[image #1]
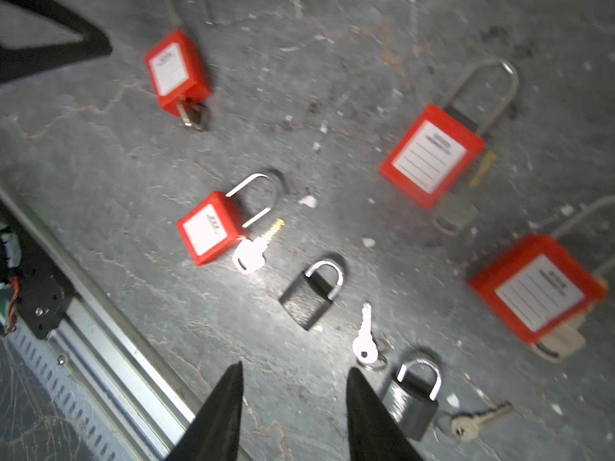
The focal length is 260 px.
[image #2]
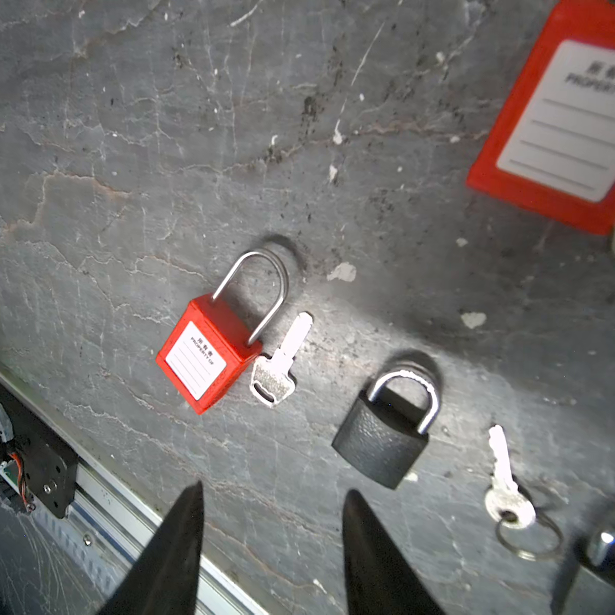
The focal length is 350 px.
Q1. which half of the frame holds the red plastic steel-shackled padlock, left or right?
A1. Left

